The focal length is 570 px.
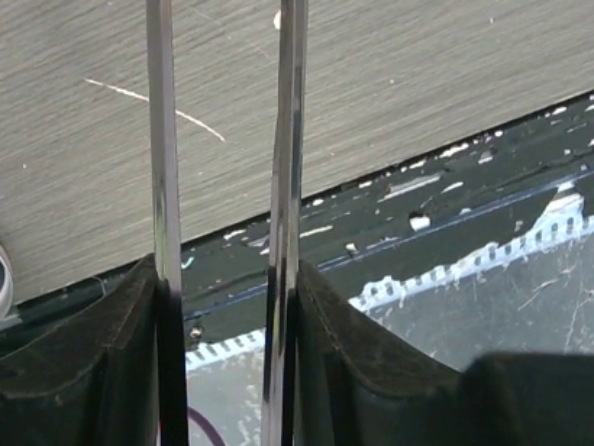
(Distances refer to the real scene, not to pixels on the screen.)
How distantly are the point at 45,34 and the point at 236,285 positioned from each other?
0.210 meters

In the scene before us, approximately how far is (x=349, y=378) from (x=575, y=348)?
0.548 metres

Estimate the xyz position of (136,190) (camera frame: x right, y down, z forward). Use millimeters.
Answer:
(-92, -19, 318)

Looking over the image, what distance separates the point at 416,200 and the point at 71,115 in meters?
0.216

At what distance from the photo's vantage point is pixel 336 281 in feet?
1.344

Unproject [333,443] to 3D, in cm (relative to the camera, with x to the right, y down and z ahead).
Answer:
(0.5, 3.1, 8.1)

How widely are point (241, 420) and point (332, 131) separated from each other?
32.0cm

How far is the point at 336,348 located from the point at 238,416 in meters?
0.463

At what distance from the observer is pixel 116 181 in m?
0.311

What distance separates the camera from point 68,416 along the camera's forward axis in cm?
6.0

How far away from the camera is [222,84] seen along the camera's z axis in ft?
0.930

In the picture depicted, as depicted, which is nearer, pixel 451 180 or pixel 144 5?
pixel 144 5

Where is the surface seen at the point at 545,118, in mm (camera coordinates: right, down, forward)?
(144, -62, 347)

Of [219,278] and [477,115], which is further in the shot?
[219,278]

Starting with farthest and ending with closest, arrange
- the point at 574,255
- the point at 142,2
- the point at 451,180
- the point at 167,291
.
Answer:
the point at 574,255 > the point at 451,180 > the point at 142,2 > the point at 167,291

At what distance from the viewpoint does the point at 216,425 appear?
0.523 m

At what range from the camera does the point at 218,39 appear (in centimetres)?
26.6

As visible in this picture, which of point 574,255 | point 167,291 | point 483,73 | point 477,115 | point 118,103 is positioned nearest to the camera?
point 167,291

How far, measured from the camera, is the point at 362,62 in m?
0.293

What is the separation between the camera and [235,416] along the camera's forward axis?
519 mm

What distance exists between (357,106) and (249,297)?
0.530ft

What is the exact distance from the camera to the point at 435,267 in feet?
1.384

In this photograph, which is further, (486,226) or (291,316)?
(486,226)
